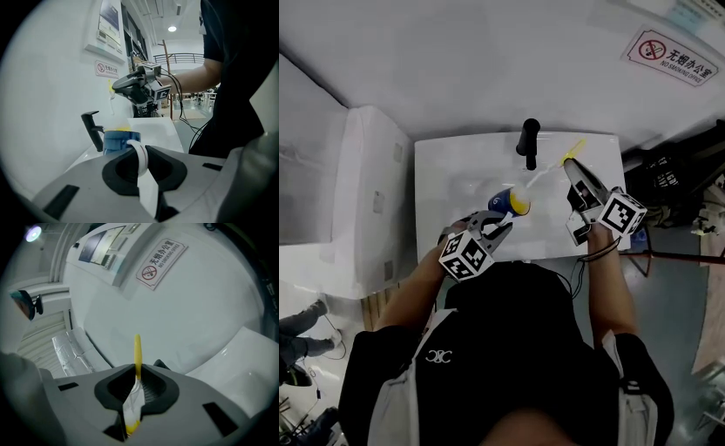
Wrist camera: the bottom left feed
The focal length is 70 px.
### What is the depth value of the yellow brush handle at (137, 351)? (in cm)
10.2

### Please report the distance between the lens and the point at (194, 290). (in cm)
16.8

### I want to know how far the point at (90, 362) is from the camera. (in cm)
47.7

### What's the camera depth reading for the point at (188, 310)? (in cm)
20.2

### What's the camera depth reading for the point at (159, 282)? (in cm)
21.4

### What's the camera depth reading for the point at (104, 358)? (in cm)
60.3

### Tell me the distance from the viewpoint to the point at (168, 313). (in cm)
24.0

### Give me the range from the camera to the point at (149, 340). (in cm)
31.7

